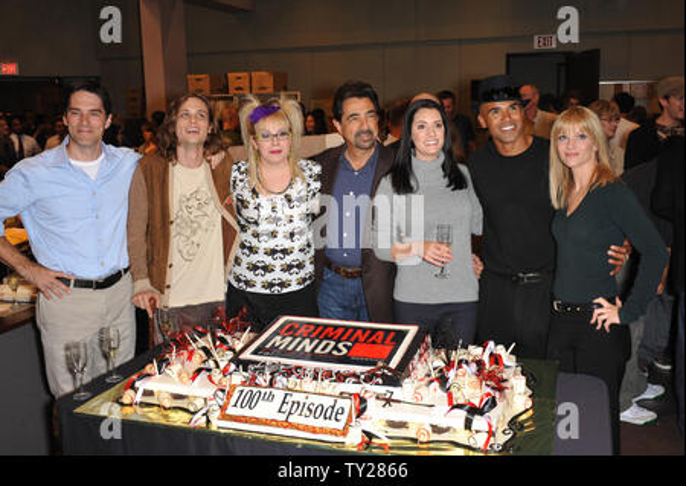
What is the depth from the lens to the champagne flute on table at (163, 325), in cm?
221.3
